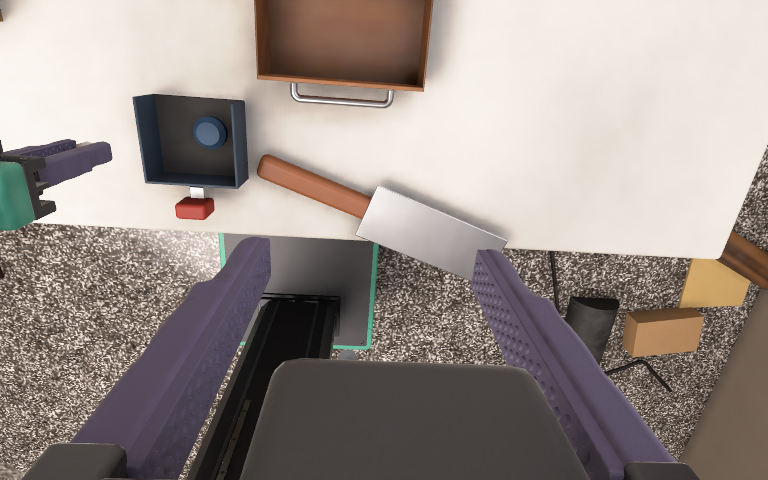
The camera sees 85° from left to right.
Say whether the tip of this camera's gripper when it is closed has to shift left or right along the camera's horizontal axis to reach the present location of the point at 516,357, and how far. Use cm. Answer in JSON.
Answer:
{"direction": "right", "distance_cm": 4.2}

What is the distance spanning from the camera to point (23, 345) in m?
1.414

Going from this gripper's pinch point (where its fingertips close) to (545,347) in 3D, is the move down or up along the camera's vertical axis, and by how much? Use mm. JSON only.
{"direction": "down", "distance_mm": 19}

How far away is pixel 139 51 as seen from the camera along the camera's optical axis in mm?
447

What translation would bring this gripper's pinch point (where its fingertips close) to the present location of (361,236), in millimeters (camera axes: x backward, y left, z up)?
(-349, 24, 13)

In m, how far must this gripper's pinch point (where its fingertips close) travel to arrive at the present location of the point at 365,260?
0.903

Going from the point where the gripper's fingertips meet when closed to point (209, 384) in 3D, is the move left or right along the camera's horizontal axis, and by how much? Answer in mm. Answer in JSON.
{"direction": "left", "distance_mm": 38}

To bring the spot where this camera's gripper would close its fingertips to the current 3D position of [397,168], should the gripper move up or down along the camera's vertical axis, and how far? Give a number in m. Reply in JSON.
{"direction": "up", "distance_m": 0.095}

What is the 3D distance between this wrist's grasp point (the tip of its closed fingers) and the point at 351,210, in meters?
0.342

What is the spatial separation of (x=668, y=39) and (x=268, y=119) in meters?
0.452

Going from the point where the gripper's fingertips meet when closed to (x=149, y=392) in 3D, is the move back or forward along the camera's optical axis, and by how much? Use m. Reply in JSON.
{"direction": "back", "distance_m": 0.085}

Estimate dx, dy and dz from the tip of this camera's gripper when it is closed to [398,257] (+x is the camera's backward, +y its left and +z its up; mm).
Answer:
(-1169, -50, -47)

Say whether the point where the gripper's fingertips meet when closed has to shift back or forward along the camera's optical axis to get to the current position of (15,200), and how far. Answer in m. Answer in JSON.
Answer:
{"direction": "forward", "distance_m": 0.089}

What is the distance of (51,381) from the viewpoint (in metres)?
1.475

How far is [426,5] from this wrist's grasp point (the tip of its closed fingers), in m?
0.354

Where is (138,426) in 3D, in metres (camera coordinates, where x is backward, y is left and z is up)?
(-0.076, 0.045, -0.034)

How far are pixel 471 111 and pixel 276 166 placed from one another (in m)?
0.233

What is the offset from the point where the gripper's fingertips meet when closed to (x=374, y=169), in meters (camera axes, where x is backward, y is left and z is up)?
(-0.337, 0.007, 0.094)

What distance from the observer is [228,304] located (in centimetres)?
11.7

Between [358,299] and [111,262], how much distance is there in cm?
80.9
